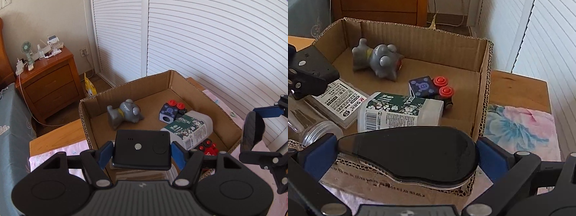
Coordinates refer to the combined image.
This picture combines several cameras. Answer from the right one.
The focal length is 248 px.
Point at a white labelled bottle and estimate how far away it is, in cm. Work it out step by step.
Location: (399, 113)
Edge pixels: (357, 113), (442, 106)
Span in the image = √((442 - 357)² + (113 - 106)²) = 85 px
Actual span ≈ 8.8 cm
Distance = focal length × actual span / span in the image = 248 × 8.8 / 85 = 25.7 cm
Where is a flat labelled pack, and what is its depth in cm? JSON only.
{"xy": [343, 100], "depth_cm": 31.6}
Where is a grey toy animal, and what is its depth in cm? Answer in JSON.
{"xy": [379, 60], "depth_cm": 35.3}
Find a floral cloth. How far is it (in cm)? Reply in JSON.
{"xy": [514, 123], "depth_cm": 32.0}
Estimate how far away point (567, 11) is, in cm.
43.2
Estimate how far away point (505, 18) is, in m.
0.952
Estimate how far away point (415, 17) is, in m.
1.162
